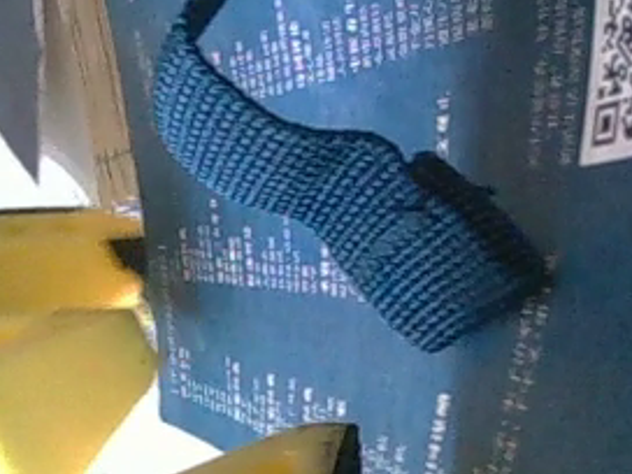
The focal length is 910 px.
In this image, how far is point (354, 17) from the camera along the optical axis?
0.13m

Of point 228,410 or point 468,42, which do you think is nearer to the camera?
point 468,42

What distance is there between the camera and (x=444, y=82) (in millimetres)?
118

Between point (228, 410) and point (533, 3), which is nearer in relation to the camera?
point (533, 3)

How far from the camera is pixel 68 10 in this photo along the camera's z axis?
231 millimetres

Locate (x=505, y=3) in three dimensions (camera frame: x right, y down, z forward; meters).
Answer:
(0.023, -0.028, 0.105)

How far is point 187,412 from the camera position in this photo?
222mm

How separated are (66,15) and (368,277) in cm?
15.9

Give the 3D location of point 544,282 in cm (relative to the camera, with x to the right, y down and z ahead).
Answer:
(2.3, 0.5, 9.2)

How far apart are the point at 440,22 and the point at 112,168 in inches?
5.83

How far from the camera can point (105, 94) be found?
0.24m

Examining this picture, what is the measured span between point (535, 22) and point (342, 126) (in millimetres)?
52

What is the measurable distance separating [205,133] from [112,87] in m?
0.14

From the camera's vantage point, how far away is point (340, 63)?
137mm

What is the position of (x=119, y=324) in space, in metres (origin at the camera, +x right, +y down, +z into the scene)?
(-0.037, 0.016, 0.182)

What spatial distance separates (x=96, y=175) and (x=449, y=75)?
15.7 cm

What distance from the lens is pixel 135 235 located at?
0.22m

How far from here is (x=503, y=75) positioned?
0.11m

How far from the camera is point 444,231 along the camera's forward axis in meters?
0.09

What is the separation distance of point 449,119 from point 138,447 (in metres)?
0.27
